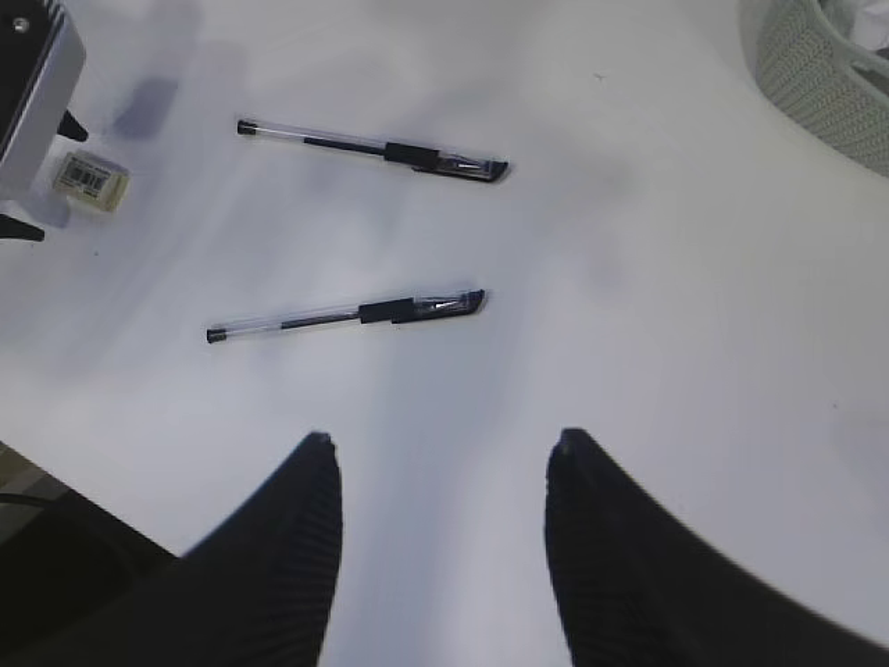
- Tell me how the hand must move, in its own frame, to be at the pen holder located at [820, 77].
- 180 mm right, 38 mm up, 229 mm forward
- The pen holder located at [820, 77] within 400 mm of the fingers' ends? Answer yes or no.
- yes
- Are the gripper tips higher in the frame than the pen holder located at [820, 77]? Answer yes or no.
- no
